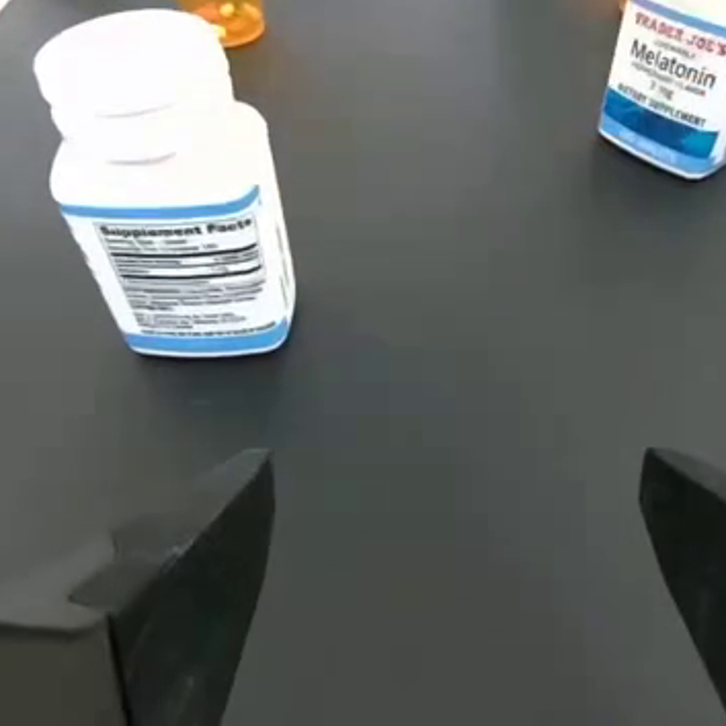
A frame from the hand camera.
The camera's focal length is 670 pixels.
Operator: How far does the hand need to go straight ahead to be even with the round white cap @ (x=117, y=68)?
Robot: 5.9 cm.
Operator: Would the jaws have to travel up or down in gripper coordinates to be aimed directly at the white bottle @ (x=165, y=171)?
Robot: Up.
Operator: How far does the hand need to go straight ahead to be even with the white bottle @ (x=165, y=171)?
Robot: 5.7 cm.
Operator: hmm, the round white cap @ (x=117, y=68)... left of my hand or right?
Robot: Left.
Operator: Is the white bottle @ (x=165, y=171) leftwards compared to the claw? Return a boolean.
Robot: True
